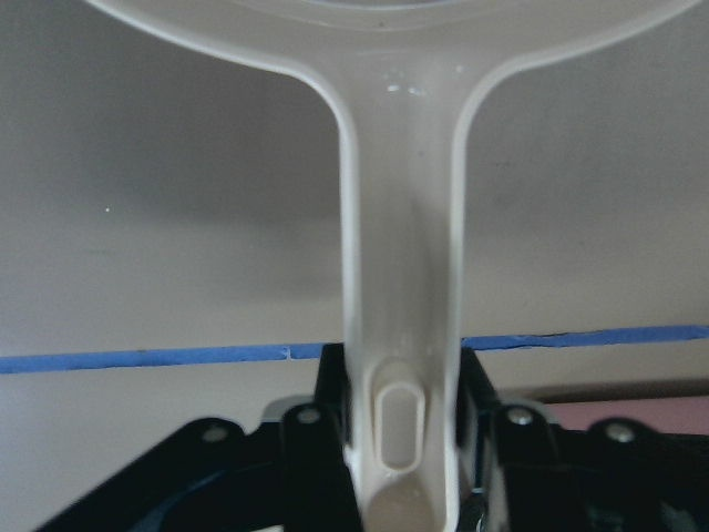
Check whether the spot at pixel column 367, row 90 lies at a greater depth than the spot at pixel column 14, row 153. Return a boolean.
False
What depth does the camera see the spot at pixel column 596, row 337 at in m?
0.254m
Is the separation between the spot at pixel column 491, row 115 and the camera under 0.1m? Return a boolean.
False
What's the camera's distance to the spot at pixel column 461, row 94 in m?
0.148m
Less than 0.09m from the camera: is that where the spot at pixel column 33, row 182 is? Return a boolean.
False
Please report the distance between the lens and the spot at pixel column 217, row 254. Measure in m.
0.216m
